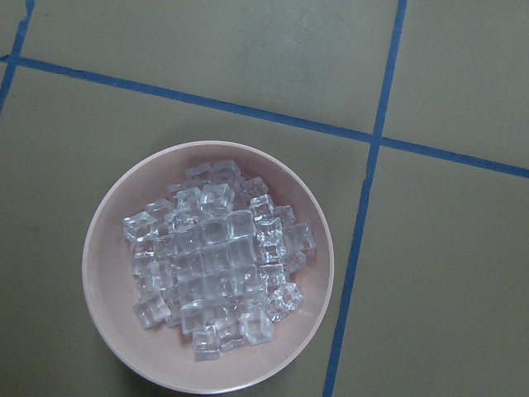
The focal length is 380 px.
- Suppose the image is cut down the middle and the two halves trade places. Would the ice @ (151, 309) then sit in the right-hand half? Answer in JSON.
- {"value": "yes"}
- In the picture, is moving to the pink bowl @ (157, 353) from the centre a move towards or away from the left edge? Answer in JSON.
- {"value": "towards"}
